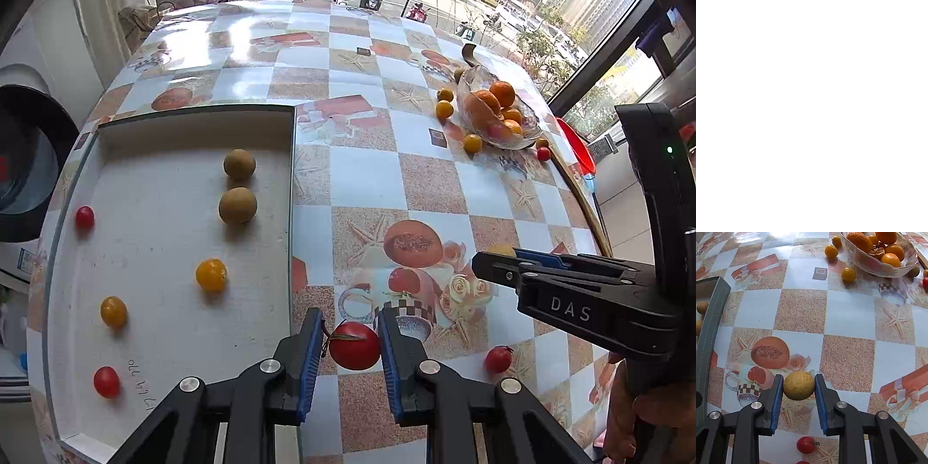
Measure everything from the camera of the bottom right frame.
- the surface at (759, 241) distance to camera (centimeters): 21.8
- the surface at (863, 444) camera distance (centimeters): 5.1
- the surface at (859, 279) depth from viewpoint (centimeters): 18.0
